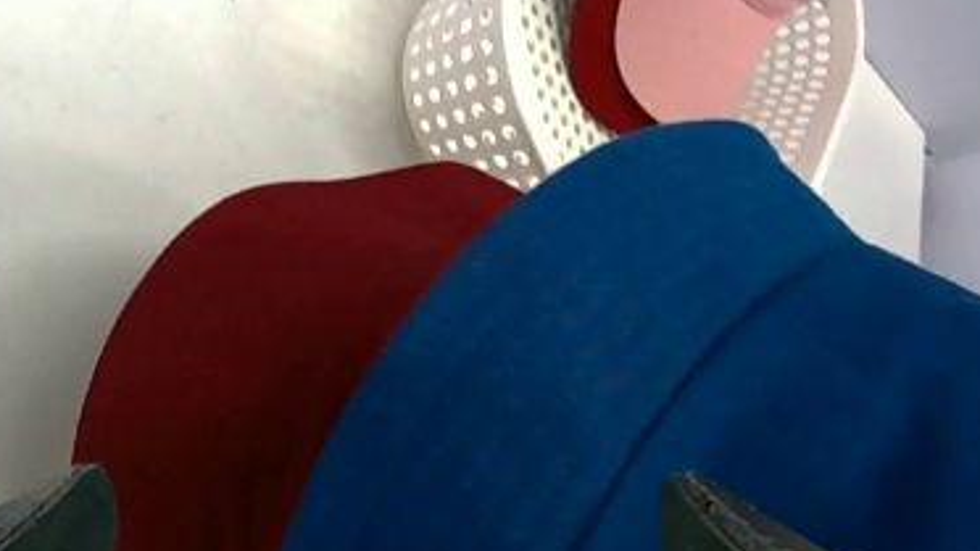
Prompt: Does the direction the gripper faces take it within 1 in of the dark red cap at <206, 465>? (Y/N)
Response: N

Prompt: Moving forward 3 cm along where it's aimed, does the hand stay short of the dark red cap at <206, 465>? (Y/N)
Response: Y

